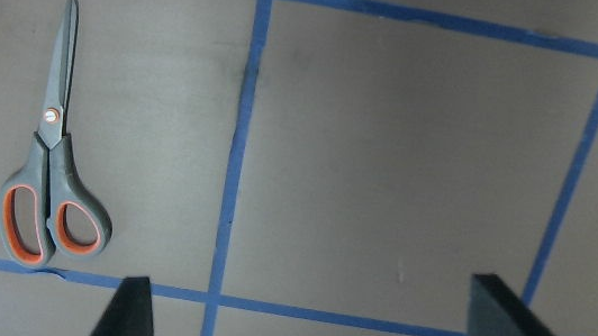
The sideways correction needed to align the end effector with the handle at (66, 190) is 7.2 inches left.
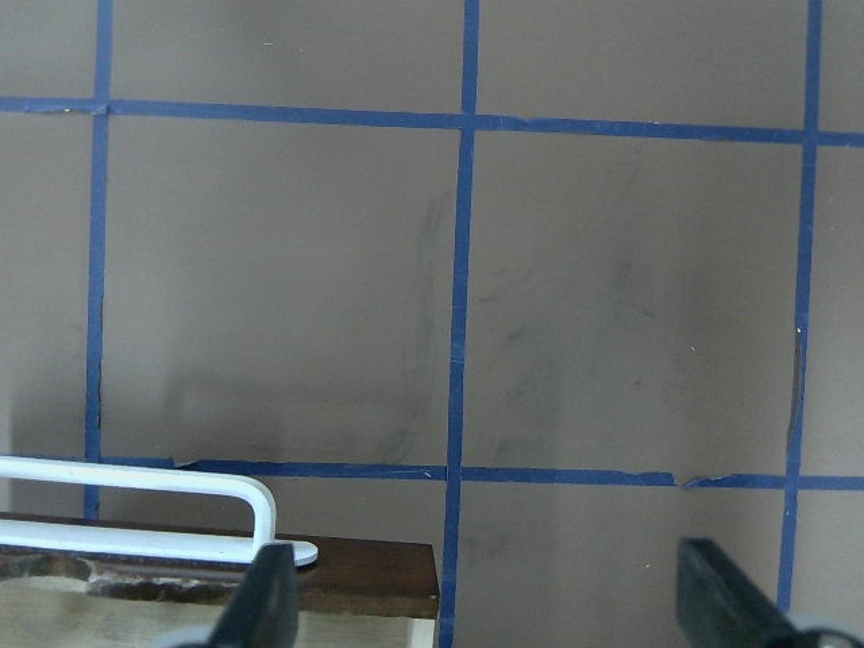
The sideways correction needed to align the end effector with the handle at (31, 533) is 7.3 inches left.
